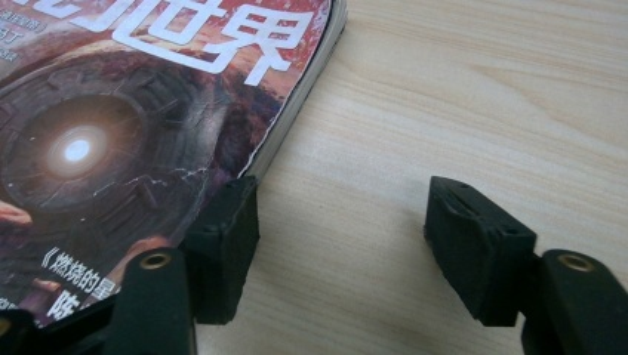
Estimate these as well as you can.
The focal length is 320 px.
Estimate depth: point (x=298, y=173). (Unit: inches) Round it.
5 in

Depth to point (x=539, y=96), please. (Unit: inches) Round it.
5 in

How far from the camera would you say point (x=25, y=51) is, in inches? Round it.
6 in

